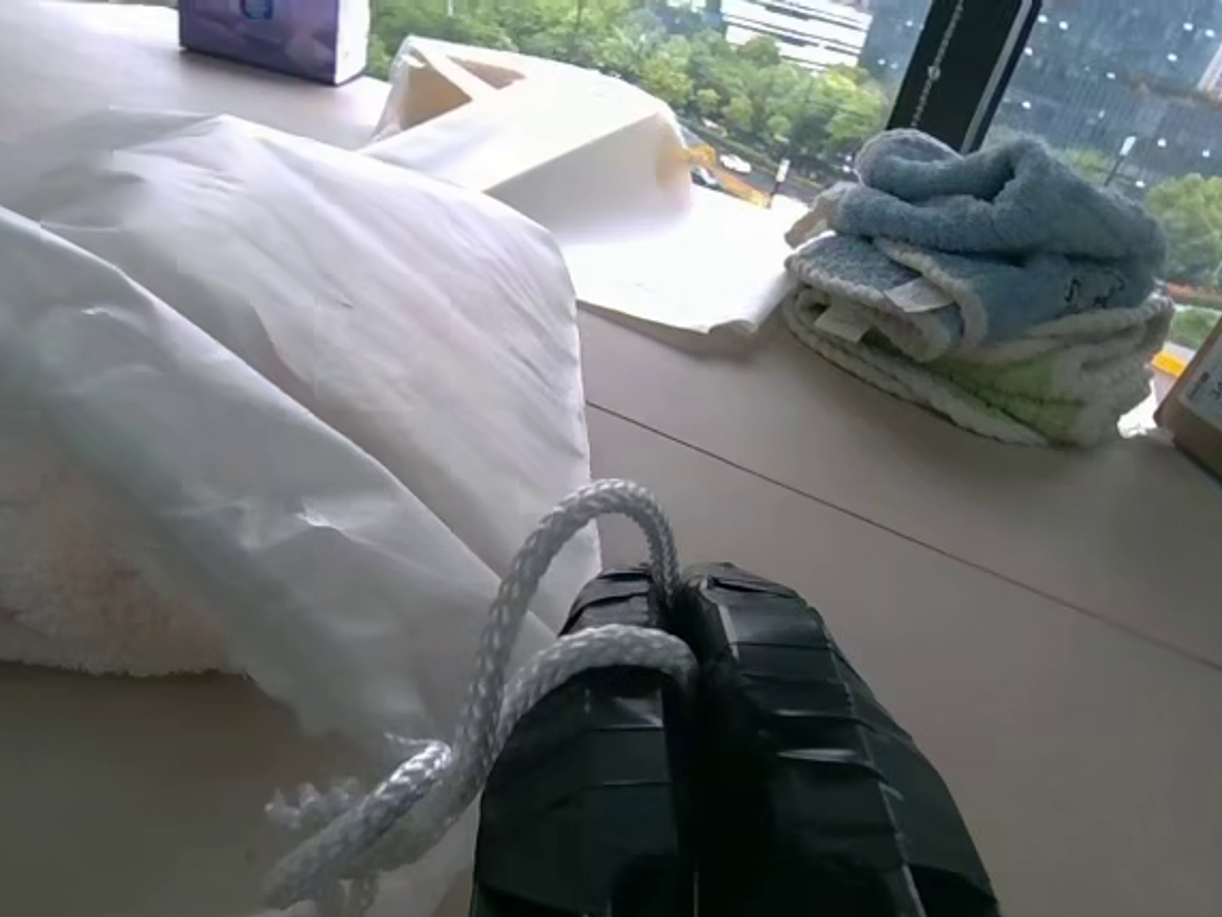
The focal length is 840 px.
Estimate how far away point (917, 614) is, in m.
0.22
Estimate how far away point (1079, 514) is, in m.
0.29
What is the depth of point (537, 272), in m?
0.23
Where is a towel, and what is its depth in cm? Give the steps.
Location: (964, 251)
Opposite edges: (910, 356), (1043, 147)
Apparent size = sqrt((1043 - 910)^2 + (356 - 147)^2) = 248 px
Real size ≈ 9.1 cm
Distance from the camera = focal length * real size / apparent size = 840 * 9.1 / 248 = 30.8 cm
